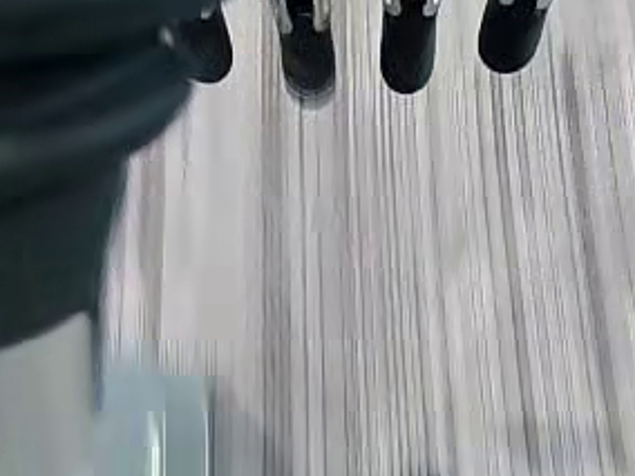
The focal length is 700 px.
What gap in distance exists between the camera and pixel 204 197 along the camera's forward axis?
2.203 feet

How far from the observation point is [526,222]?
25.44 inches

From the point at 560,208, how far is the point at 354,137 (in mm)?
205

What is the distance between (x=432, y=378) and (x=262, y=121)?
0.294m

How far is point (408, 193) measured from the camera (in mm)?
660

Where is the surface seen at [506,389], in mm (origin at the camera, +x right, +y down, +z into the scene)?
(164, 132, 601)

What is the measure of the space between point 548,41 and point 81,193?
0.715m

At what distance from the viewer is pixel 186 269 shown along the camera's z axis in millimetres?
651

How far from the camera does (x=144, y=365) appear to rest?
628 millimetres

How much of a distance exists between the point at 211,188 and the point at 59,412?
1.964ft

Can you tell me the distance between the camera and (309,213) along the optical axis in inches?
25.97

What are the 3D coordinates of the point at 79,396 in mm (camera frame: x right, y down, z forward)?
(-28, 19, 85)

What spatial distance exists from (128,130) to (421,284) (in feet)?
1.927

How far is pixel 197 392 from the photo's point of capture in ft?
2.024

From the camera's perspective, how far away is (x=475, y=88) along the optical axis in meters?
0.690

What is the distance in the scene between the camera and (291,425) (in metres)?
0.603

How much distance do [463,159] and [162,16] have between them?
63.5 centimetres

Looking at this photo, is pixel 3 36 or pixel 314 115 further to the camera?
pixel 314 115

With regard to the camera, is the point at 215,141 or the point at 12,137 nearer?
the point at 12,137

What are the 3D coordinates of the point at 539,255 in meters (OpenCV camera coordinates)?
(0.204, 0.016, 0.636)

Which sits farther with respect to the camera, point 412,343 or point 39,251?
point 412,343
